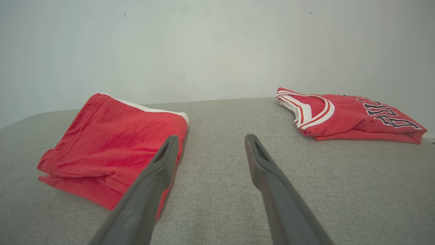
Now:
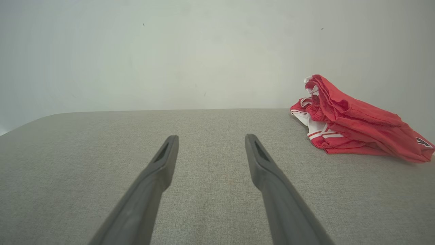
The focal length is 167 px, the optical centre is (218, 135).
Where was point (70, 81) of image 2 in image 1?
[53, 78]
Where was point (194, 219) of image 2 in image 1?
[176, 215]
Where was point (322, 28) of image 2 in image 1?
[310, 12]
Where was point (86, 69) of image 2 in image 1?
[68, 65]
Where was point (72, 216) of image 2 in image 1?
[50, 218]
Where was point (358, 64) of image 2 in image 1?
[347, 49]
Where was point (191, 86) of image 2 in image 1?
[179, 79]
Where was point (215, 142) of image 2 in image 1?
[201, 134]
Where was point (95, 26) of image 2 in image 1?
[74, 19]
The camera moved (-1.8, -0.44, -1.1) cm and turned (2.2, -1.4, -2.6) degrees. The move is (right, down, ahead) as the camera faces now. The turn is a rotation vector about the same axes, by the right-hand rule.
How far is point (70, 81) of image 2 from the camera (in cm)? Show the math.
Same point in image 1: (53, 78)
Lens distortion: too large to triangulate
Depth by eye ≈ 67.8 cm
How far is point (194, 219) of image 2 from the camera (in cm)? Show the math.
Same point in image 1: (176, 215)
Lens distortion: small
With the camera's turn undone = (176, 215) rotated by (-2.2, 1.4, 2.6) degrees = (176, 221)
Disparity in x = 176 − 194 = -18 px
Pixels from centre = 176 − 218 = -42 px
Depth = (focal length × move right − pixels from centre × move ahead) / disparity = (167 × (-1.8) − (-42) × (-1.1)) / (-18) = (-300.6 − 46.2) / (-18) = -346.8 / (-18) = 19.3 cm
